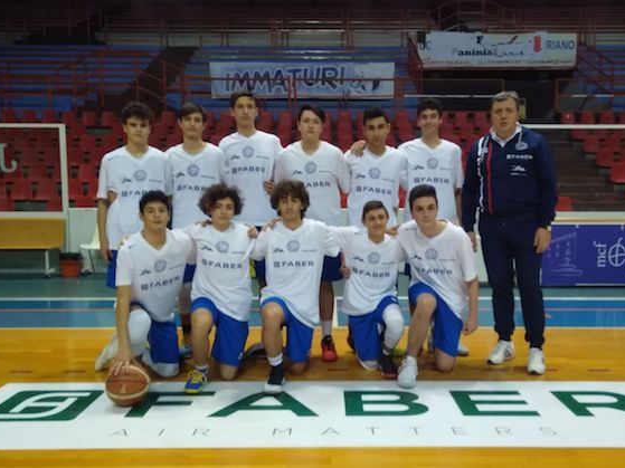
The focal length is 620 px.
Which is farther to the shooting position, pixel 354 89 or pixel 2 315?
pixel 354 89

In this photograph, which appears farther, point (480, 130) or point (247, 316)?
point (480, 130)

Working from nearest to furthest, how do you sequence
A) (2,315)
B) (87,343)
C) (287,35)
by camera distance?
1. (87,343)
2. (2,315)
3. (287,35)

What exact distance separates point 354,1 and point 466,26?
4297mm

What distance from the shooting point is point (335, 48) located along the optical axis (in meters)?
16.8

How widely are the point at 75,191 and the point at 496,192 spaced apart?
7.18m

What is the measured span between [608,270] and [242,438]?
19.0 feet

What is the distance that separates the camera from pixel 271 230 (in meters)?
4.09

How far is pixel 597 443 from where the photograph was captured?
3.01 metres

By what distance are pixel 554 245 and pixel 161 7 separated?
1674cm

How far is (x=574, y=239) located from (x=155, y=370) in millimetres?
5298

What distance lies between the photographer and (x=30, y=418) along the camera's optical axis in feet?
11.3

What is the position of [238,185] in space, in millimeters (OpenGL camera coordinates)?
(-525, 343, -4467)

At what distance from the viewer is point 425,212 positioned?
12.9 feet

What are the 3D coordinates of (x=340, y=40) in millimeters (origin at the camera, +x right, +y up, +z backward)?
(804, 5543, -17892)

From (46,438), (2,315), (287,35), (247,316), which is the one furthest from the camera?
(287,35)

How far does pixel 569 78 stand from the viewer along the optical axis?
47.0ft

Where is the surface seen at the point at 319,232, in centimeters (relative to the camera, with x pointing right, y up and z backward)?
(4, 1, -411)

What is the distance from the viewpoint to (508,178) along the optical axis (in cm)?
403

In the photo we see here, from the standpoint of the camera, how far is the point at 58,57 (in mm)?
16920

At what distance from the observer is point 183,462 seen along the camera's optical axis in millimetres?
2871

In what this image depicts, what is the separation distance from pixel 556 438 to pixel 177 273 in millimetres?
2418

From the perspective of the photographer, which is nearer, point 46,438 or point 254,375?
point 46,438
